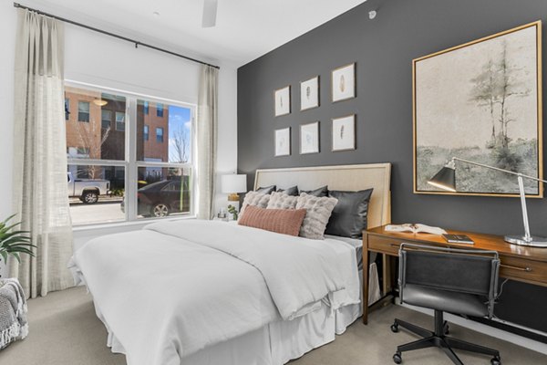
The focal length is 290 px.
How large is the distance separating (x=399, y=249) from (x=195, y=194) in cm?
321

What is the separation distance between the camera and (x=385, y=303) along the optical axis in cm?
275

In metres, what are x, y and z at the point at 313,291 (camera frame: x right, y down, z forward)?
(0.26, 0.72, 1.91)

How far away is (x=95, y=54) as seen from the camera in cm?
343

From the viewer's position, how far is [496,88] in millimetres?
2201

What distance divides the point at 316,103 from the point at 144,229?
2.43 meters

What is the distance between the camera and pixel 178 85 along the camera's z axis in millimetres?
4156

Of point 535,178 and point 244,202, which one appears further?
point 244,202

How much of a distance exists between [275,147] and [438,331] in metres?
2.88

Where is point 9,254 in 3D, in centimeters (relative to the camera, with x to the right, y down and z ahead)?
(-241, 65, 264)

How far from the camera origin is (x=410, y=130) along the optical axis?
2721mm

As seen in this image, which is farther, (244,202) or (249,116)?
(249,116)

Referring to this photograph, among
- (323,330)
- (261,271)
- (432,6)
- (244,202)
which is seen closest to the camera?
(261,271)

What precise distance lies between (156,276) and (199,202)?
279 centimetres

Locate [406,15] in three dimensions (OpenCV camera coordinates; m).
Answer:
(1.25, -1.57, 2.74)

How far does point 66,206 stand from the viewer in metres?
3.19

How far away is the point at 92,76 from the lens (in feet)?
11.2

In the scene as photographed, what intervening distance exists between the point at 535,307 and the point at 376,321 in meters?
1.10

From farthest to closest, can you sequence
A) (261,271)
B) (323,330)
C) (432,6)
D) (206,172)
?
(206,172) > (432,6) > (323,330) > (261,271)

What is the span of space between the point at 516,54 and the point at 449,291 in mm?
1762

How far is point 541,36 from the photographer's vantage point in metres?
2.01

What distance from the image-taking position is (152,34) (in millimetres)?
3752
